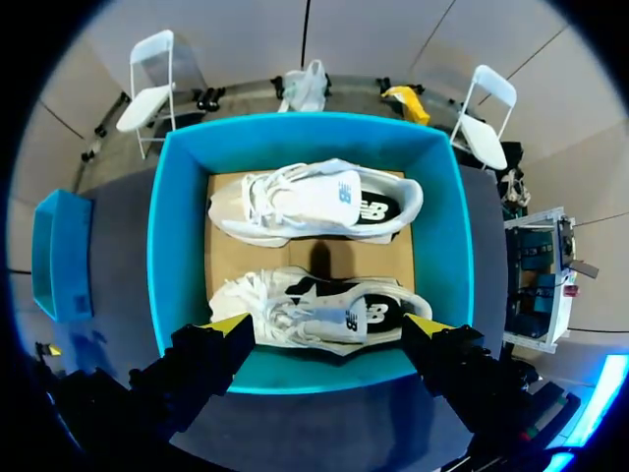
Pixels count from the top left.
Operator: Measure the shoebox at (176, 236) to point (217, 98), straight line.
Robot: roughly 1.532m
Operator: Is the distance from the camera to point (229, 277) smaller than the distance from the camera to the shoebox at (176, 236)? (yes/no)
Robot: No
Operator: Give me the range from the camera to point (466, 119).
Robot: 0.899m from the camera.
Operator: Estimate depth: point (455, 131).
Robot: Maybe 0.925m.
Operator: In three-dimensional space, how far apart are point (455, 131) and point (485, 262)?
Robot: They're about 0.967m apart.
